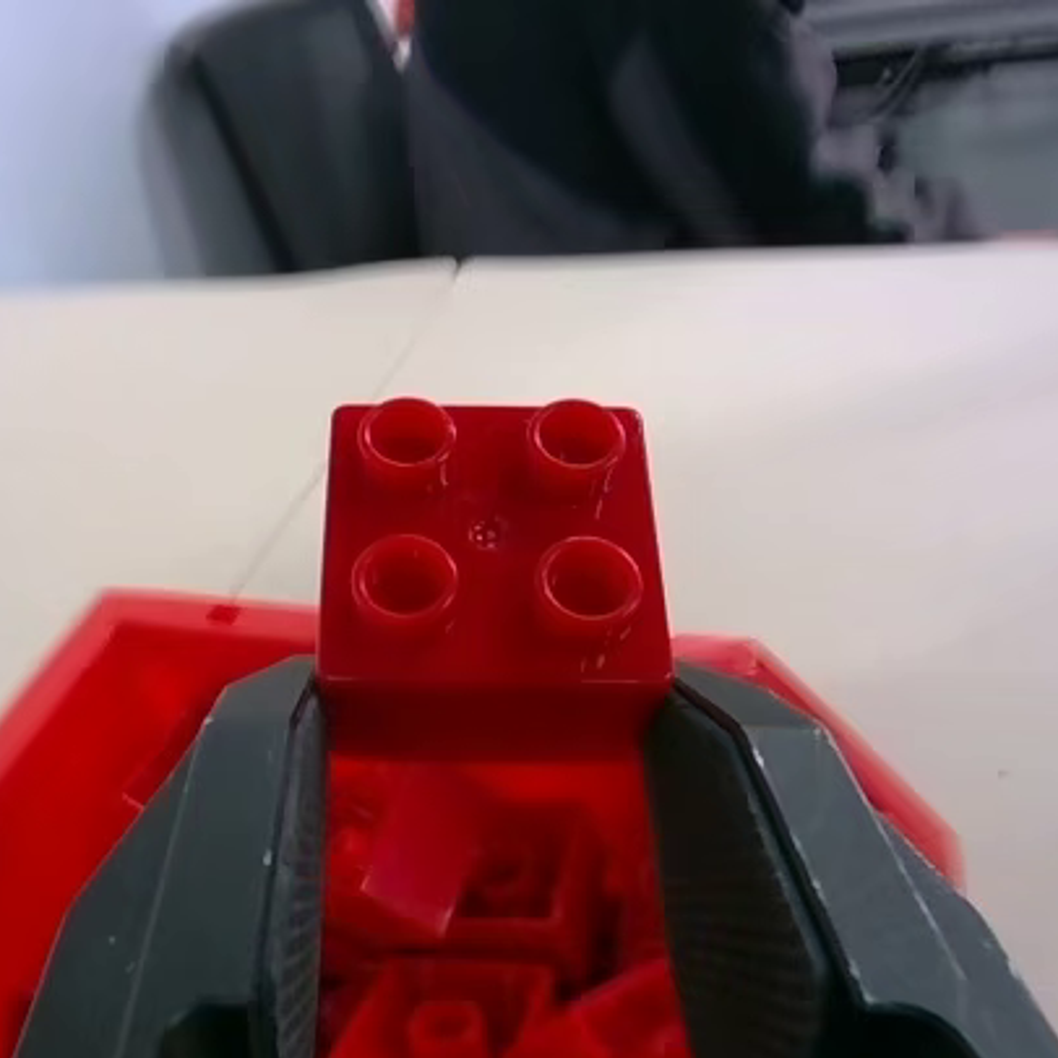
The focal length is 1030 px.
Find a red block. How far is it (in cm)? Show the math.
Pixel: (493, 579)
Edges: (495, 407), (495, 757)
Apparent span = 757 - 407 = 350 px
Physical span ≈ 3.6 cm
Distance = focal length · physical span / apparent span = 1030 · 3.6 / 350 = 10.6 cm
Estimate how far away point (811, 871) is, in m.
0.064
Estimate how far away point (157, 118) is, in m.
0.814
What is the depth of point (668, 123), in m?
0.784
